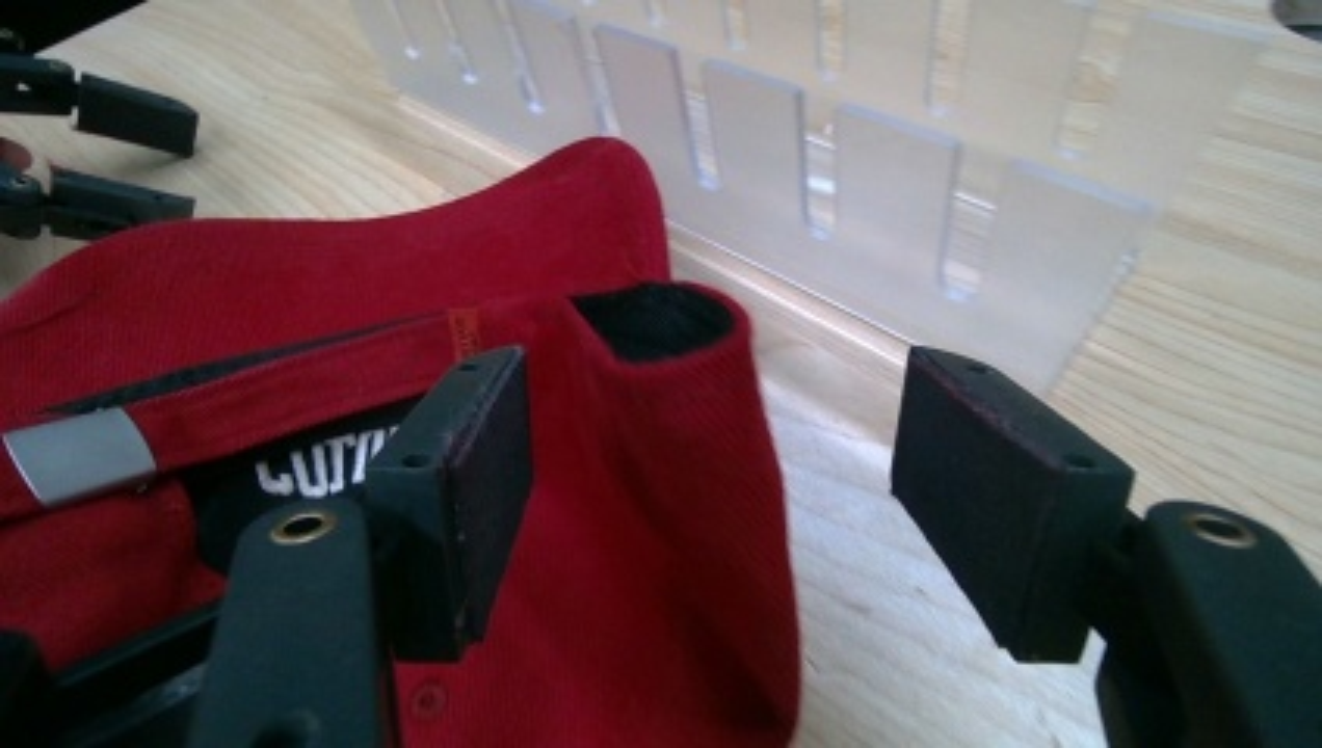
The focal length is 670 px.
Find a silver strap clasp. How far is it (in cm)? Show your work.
Pixel: (76, 453)
Edges: (69, 418), (90, 493)
Apparent size = √((90 − 69)² + (493 − 418)²) = 78 px
Physical size ≈ 1.8 cm
Depth = focal length × physical size ÷ apparent size = 670 × 1.8 ÷ 78 = 15.5 cm
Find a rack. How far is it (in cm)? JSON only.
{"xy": [874, 154], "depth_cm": 15.0}
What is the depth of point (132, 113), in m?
0.281
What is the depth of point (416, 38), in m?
0.263
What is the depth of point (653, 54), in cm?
17.7
